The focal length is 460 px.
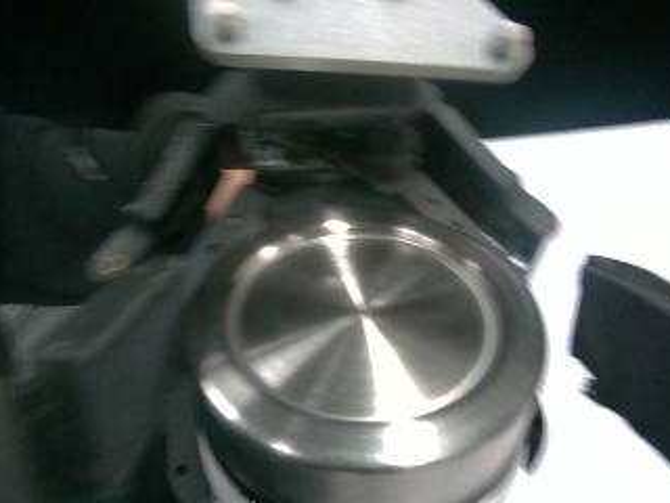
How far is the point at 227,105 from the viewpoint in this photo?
108 mm

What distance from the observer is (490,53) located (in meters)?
0.071

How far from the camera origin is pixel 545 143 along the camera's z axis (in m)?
0.517

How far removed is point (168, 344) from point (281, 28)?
5.8 cm

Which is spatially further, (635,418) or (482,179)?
(482,179)

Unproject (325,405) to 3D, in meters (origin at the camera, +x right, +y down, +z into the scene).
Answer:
(-0.002, 0.025, 0.075)

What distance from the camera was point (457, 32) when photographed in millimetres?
71

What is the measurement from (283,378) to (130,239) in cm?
4.8

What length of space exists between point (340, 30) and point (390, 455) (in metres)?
0.066

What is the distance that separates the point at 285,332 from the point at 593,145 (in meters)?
0.533

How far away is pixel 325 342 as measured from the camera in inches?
3.00

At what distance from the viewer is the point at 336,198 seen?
4.65 inches

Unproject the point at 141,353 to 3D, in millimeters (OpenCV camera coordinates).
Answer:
(-32, 17, 74)

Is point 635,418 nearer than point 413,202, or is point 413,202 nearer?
point 635,418

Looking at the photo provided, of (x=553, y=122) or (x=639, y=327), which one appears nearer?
(x=639, y=327)

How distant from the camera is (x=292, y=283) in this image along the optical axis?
3.35 inches

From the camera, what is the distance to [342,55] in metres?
0.069
